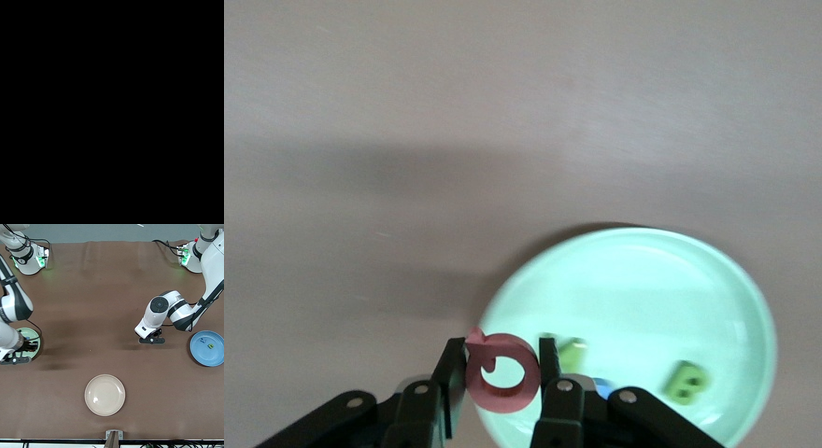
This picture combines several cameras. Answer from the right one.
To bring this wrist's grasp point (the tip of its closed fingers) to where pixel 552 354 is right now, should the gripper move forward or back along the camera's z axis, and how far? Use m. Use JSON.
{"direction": "back", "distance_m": 0.021}

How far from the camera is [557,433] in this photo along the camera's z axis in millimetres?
87

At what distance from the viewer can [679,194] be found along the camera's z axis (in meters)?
0.239

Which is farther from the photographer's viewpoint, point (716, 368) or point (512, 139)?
point (716, 368)

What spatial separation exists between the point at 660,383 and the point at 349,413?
229 mm

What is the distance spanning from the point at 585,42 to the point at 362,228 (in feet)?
0.608

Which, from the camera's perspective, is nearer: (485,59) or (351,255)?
(485,59)

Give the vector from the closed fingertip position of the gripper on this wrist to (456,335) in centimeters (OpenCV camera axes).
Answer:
(-3.8, 1.9, 9.4)

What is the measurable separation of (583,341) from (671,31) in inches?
8.23

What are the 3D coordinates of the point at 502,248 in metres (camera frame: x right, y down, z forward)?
(-0.015, 0.015, 0.244)

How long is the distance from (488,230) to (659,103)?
137mm

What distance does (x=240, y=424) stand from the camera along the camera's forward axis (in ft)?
0.891

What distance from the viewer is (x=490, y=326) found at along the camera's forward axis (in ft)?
0.771

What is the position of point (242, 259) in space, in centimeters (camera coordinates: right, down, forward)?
(-19.3, 2.3, 24.4)

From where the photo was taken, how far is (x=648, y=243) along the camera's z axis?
9.26 inches

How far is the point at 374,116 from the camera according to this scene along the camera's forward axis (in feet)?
0.740

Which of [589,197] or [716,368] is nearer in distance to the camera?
[589,197]

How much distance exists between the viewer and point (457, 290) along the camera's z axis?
25.1 cm

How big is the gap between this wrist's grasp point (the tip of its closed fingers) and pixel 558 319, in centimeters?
9.4

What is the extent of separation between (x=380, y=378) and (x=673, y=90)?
11.17 inches

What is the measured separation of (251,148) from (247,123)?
0.051ft

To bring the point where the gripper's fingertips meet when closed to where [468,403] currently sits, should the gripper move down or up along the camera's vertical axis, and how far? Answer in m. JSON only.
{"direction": "down", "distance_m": 0.074}

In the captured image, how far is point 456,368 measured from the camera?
0.139 m

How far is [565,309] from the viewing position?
0.821 ft

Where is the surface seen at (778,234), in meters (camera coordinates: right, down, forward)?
(0.174, 0.006, 0.246)
